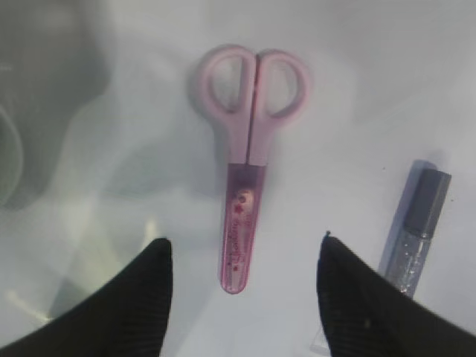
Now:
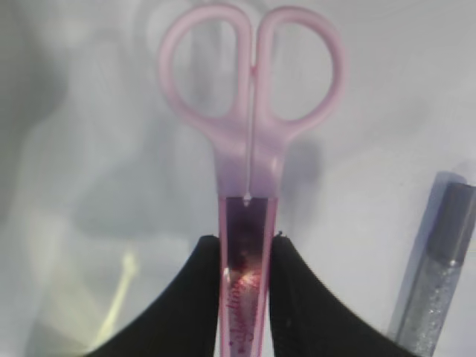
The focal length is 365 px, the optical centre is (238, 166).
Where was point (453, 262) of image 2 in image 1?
[424, 234]
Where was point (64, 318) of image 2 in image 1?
[89, 274]
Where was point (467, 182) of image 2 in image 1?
[438, 169]
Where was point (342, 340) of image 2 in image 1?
on the gripper
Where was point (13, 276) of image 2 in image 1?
[47, 234]
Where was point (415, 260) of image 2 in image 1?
[393, 234]
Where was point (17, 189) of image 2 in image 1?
[58, 157]
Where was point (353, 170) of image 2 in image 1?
[345, 155]
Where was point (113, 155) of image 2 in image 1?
[143, 132]
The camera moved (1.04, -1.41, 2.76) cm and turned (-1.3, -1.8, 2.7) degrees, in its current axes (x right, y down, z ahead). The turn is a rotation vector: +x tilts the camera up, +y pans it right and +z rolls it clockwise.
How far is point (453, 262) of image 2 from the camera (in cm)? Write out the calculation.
In image 1: (424, 234)
Lens distortion: small
Corrected for the turn = (424, 234) rotated by (1.3, 1.8, -2.7) degrees = (441, 217)
Parallax in y = 217 − 262 = -45 px
Pixels from centre = 217 − 166 = 51 px
Depth = (focal length × move down − pixels from centre × move ahead) ÷ parallax = (365 × (-1.41) − 51 × 2.76) ÷ (-45) = (-514.65 − 140.76) ÷ (-45) = -655.41 ÷ (-45) = 14.6 cm
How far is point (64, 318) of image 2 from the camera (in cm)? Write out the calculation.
In image 1: (89, 274)
Lens distortion: small
Corrected for the turn = (89, 274) rotated by (1.3, 1.8, -2.7) degrees = (108, 270)
Parallax in y = 270 − 318 = -48 px
Pixels from centre = 270 − 166 = 104 px
Depth = (focal length × move down − pixels from centre × move ahead) ÷ parallax = (365 × (-1.41) − 104 × 2.76) ÷ (-48) = (-514.65 − 287.04) ÷ (-48) = -801.69 ÷ (-48) = 16.7 cm
